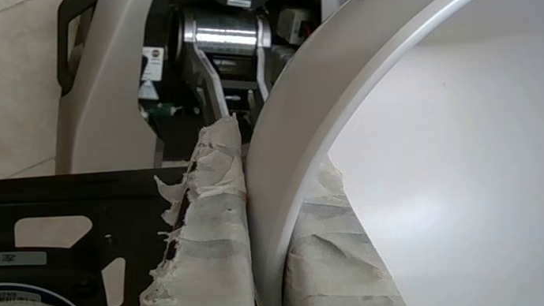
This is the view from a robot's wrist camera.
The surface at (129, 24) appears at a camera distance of 81.1 cm.
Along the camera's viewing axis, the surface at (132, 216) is 24.5 cm out.
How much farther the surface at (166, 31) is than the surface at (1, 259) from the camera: 68.1 cm.
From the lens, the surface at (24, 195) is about 22.5 cm away.
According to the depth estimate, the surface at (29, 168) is 110.5 cm from the camera.
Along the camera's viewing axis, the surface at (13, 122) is 105.0 cm out.
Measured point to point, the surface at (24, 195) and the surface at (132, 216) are 5.1 cm apart.
